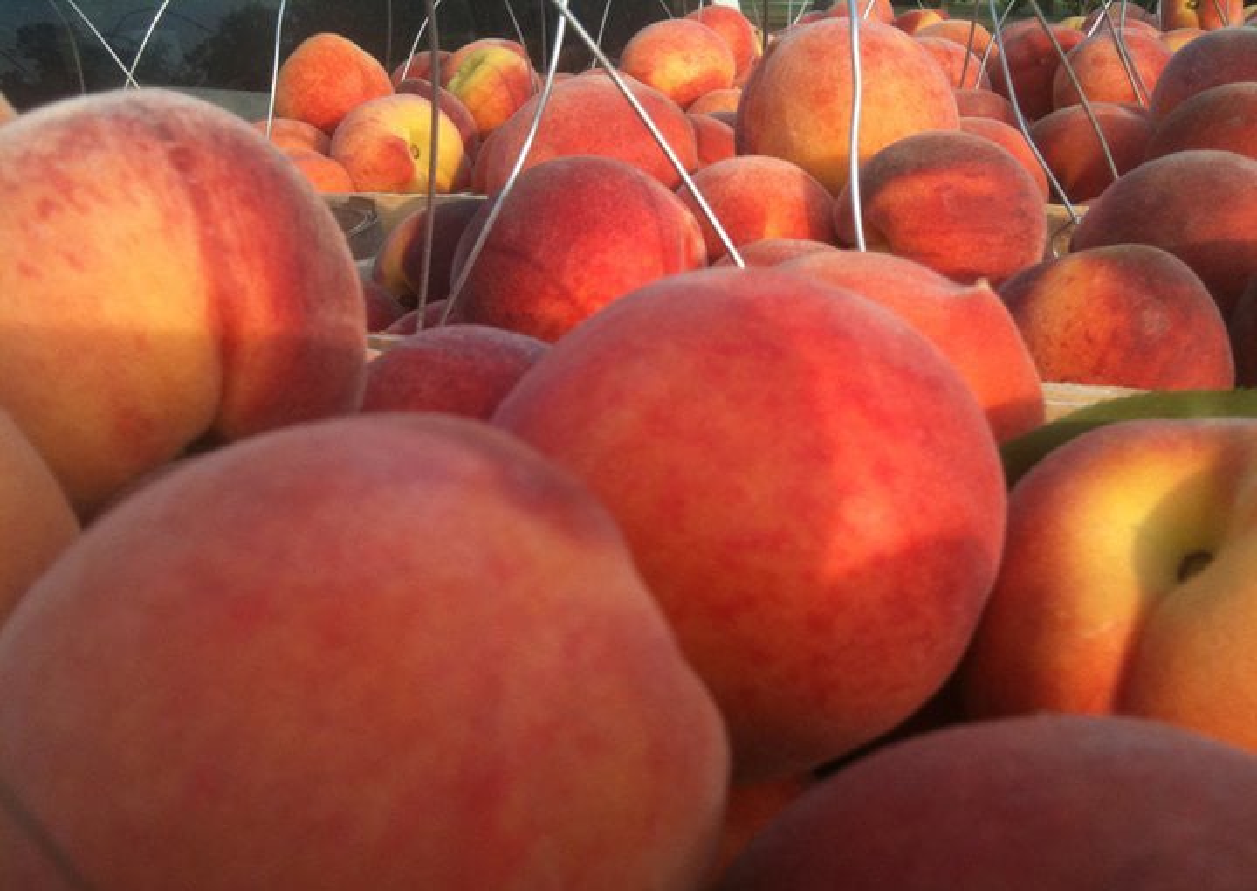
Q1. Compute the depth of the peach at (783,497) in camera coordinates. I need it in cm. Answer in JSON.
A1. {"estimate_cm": 26.5}

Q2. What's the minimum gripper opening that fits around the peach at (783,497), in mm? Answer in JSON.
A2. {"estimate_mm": 70}

